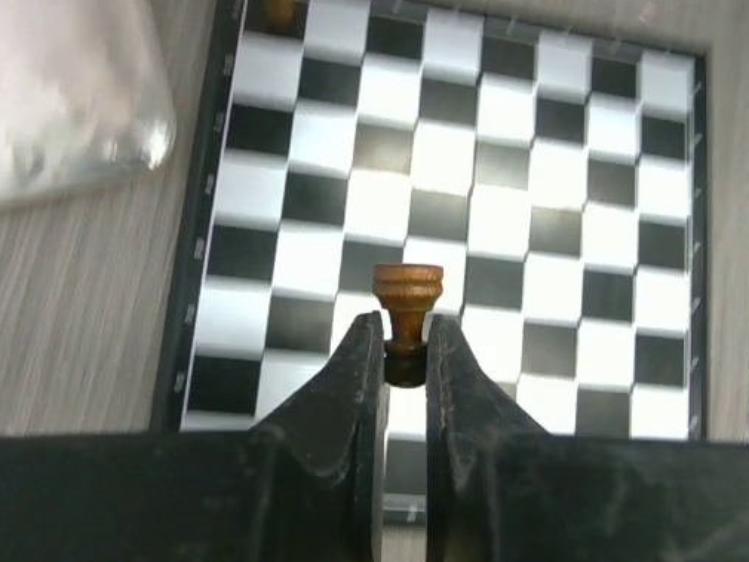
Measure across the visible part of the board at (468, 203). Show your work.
Actual span ≈ 28.1 cm
Edges: (188, 195), (706, 210)
Span in the image = √((706 - 188)² + (210 - 195)²) = 518 px
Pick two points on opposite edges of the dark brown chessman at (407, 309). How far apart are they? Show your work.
Actual span ≈ 2.7 cm
Edges: (407, 264), (407, 387)
Span in the image = 387 - 264 = 123 px
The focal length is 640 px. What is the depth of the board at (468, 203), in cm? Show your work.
Depth = focal length · actual span / span in the image = 640 · 28.1 / 518 = 34.7 cm
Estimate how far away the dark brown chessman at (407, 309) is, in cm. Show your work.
Depth = focal length · actual span / span in the image = 640 · 2.7 / 123 = 14.0 cm
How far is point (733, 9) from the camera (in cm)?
41.2
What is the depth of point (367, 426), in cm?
8.9
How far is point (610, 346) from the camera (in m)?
0.339
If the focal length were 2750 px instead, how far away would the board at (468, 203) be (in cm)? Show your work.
Depth = focal length · actual span / span in the image = 2750 · 28.1 / 518 = 149.2 cm
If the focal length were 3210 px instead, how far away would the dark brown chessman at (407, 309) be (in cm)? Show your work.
Depth = focal length · actual span / span in the image = 3210 · 2.7 / 123 = 70.5 cm
